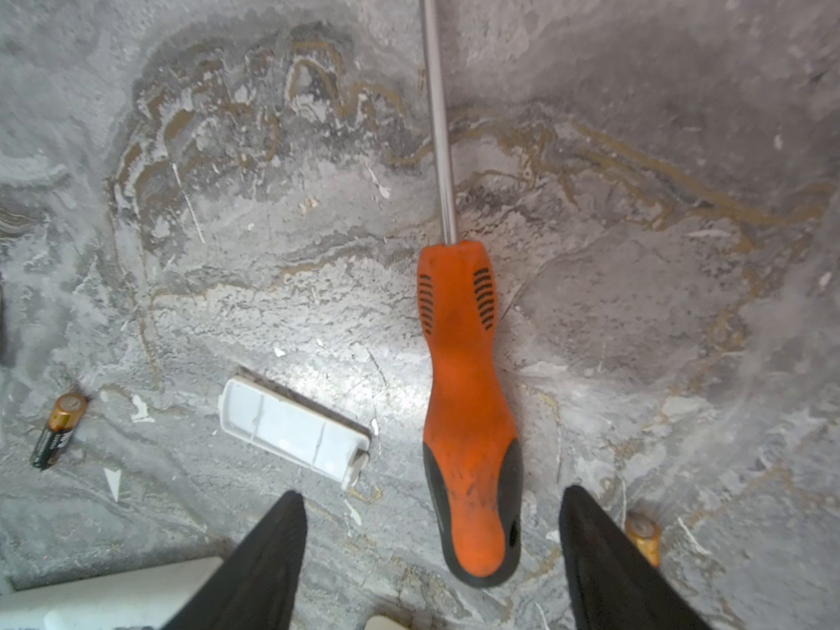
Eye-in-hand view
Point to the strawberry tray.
not found

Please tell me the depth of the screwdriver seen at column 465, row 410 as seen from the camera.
around 105 millimetres

